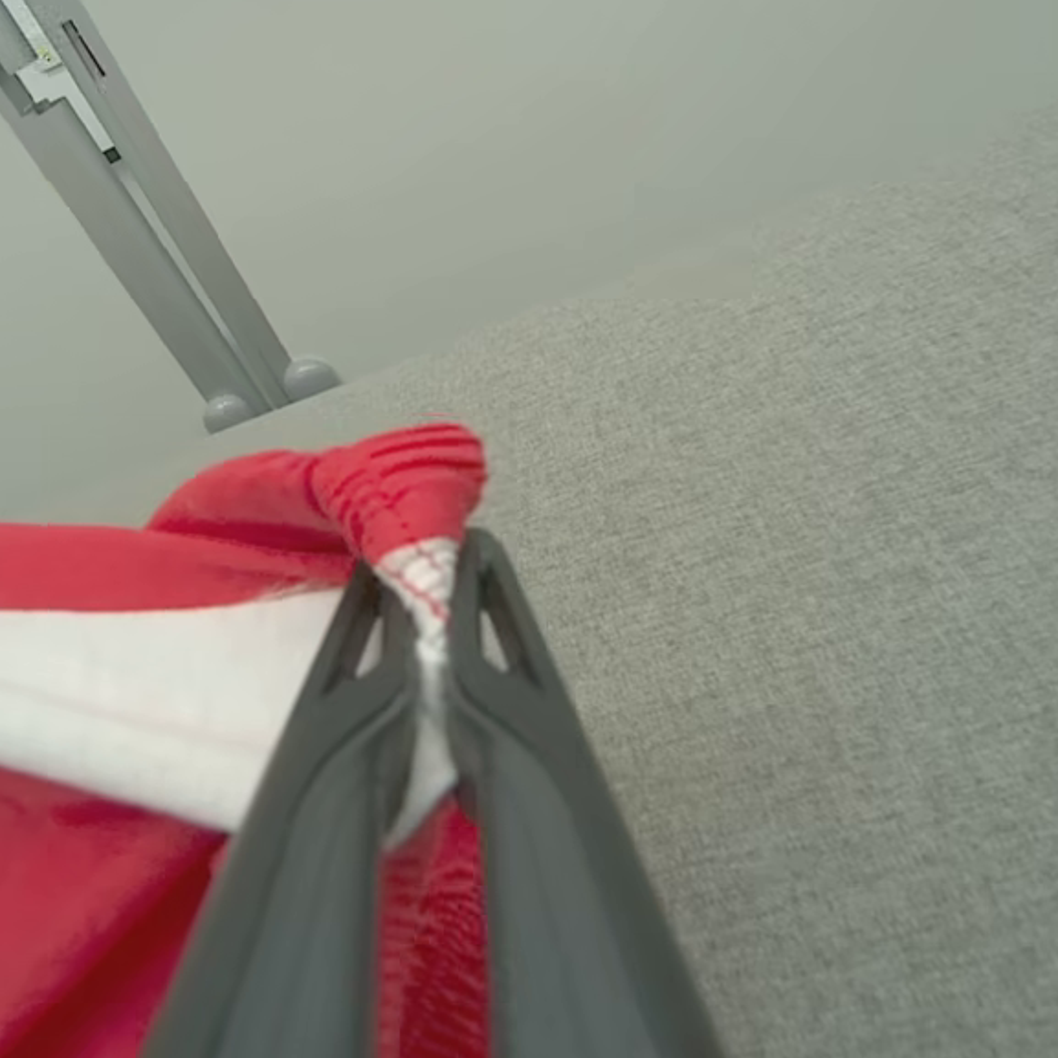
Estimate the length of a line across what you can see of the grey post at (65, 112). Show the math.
Actual size ~ 8.1 cm
Opposite edges: (20, 143), (124, 73)
Size in pixels = sqrt((124 - 20)**2 + (143 - 73)**2) = 125 px
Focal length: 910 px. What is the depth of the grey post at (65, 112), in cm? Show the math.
Depth = focal length * actual size / size in pixels = 910 * 8.1 / 125 = 59.0 cm
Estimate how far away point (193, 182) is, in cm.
58.6
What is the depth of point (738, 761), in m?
0.167
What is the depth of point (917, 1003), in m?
0.130
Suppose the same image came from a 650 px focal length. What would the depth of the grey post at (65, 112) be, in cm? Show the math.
Depth = focal length * actual size / size in pixels = 650 * 8.1 / 125 = 42.1 cm
